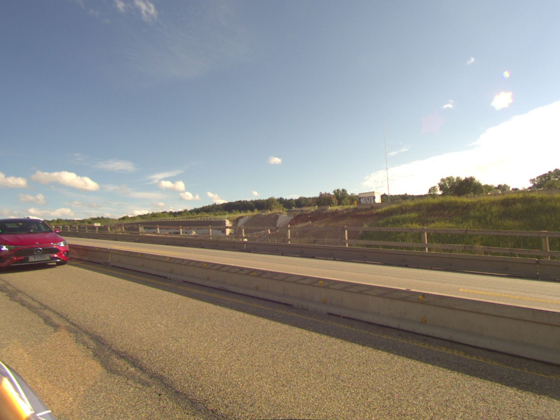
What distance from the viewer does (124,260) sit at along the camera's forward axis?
32.5ft

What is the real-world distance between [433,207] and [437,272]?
143ft

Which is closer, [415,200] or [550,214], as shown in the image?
[550,214]

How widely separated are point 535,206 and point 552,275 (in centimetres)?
3767

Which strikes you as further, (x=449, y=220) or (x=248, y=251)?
(x=449, y=220)

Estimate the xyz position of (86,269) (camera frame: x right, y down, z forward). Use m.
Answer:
(-5.48, 1.64, 10.14)

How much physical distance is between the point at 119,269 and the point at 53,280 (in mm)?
1707

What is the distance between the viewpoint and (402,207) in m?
54.1

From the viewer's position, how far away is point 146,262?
9.11m

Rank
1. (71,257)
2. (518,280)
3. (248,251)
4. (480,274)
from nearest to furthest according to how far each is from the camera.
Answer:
(518,280) < (480,274) < (71,257) < (248,251)

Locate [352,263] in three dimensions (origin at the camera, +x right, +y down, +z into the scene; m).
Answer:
(2.54, 1.82, 12.14)

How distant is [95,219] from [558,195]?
1949 inches

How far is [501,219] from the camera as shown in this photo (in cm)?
3995

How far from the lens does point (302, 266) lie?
10.7 m

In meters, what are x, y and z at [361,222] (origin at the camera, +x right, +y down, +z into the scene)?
(13.48, 1.99, 57.38)

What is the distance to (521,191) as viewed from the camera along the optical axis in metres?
47.2

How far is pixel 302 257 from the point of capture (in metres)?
14.5

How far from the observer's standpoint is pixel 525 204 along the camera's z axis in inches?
1591

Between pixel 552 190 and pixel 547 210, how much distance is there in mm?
5406

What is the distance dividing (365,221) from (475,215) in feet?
58.5

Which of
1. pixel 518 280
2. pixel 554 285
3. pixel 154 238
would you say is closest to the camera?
pixel 554 285

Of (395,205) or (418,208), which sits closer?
(418,208)

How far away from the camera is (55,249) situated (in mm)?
11294
